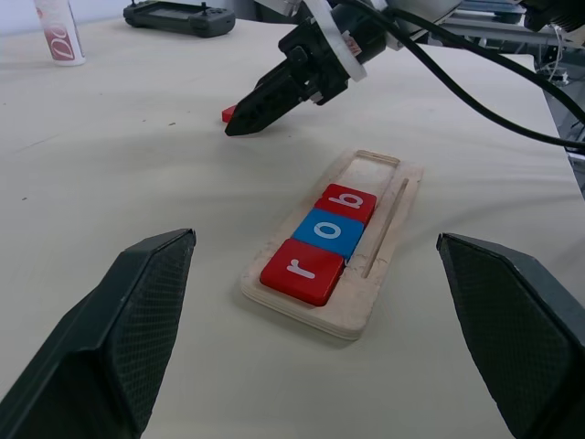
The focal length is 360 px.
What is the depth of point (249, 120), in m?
0.31
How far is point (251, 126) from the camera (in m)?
0.31
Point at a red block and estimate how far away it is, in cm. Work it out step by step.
Pixel: (302, 270)
Endpoints: (272, 258), (334, 284)
Span in pixels = √((334 − 272)² + (284 − 258)²) = 67 px
Physical span ≈ 3.5 cm
Distance from the camera = focal length × physical span ÷ span in pixels = 360 × 3.5 ÷ 67 = 18.8 cm
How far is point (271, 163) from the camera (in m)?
0.29
